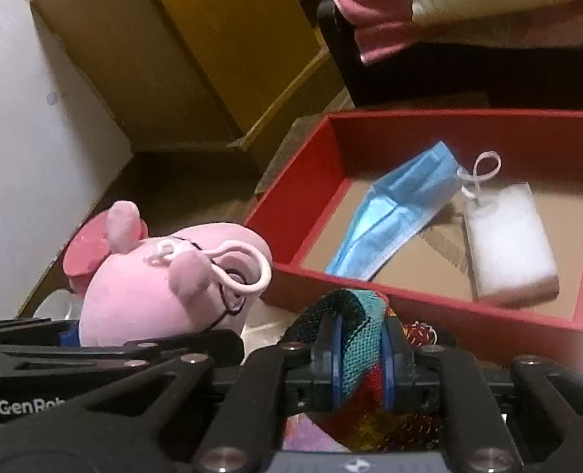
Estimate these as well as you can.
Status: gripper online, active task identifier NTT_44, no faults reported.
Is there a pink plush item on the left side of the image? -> Yes, there is.
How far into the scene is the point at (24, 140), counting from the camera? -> approx. 37.9 in
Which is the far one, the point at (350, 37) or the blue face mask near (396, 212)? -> the point at (350, 37)
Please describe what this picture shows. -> A robotic gripper holds a small multicoloured item in front of a red-sided box containing a blue item and a white item with a loop, with a pink plush item to the left.
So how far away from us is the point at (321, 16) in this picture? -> approx. 20.3 in
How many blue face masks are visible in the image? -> One
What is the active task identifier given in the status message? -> NTT_44
